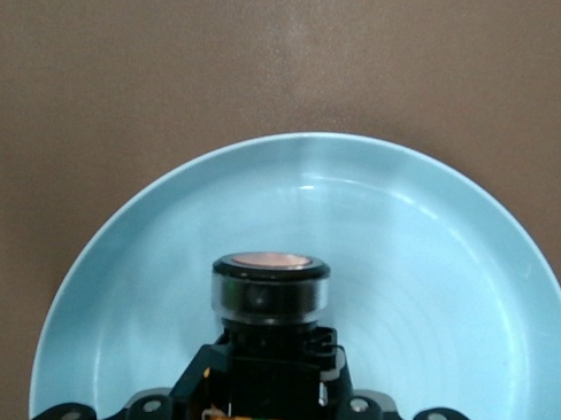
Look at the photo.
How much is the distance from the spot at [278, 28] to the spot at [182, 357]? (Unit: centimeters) ~12.4 cm
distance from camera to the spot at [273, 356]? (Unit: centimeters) ~12.7 cm
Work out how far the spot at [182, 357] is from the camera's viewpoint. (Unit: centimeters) ~16.0 cm
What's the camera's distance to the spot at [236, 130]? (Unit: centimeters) ~16.2 cm
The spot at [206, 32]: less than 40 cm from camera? yes
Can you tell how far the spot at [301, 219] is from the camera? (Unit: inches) ~6.2 in
